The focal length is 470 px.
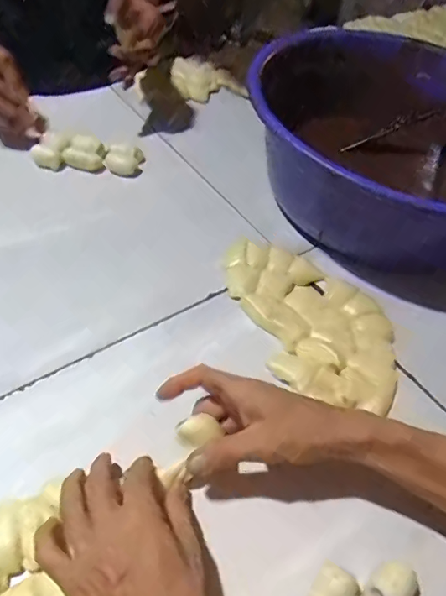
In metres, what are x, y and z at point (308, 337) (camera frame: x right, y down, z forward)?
(0.092, 0.042, 0.510)

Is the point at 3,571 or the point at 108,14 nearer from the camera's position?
the point at 3,571

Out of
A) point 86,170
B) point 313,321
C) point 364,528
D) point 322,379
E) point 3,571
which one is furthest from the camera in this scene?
point 86,170

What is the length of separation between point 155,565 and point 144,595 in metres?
0.017

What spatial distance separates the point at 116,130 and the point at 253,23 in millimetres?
309

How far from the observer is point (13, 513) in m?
0.360

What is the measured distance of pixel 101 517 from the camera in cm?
32.4

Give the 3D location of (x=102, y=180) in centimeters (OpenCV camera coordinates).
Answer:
(-17.1, -16.6, 67.1)

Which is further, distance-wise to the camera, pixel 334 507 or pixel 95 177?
pixel 95 177

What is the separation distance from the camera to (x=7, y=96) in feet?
2.036

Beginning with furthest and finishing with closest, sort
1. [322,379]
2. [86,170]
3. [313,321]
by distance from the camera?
[86,170] > [313,321] > [322,379]

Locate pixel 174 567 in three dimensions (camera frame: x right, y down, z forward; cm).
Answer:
(-3.1, 17.3, 30.2)

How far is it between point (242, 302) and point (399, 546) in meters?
0.274

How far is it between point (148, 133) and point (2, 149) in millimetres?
215

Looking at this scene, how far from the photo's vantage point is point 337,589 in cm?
34.1

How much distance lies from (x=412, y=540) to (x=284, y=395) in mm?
166

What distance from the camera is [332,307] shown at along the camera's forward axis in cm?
54.8

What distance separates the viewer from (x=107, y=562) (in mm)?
301

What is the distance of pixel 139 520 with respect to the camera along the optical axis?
314 millimetres

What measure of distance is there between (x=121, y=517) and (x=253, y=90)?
1.533 feet

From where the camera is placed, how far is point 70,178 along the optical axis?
0.668 m

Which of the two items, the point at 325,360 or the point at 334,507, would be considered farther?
the point at 325,360

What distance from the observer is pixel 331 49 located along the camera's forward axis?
60.4cm
